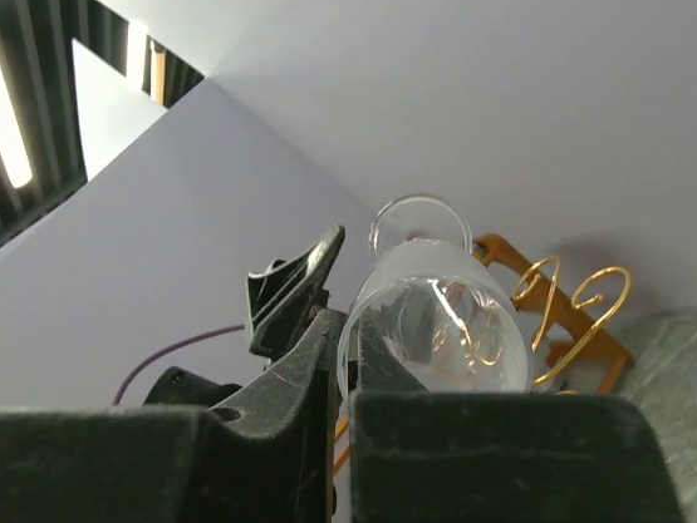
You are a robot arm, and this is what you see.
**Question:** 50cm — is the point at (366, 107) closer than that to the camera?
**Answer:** No

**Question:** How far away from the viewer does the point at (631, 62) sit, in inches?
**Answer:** About 21.2in

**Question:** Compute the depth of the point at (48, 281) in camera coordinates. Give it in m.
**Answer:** About 0.831m

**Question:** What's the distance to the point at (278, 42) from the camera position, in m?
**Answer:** About 0.831m

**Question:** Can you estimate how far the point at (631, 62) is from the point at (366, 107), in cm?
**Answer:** About 41.3cm

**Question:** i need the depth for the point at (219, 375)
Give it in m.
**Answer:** About 0.871m

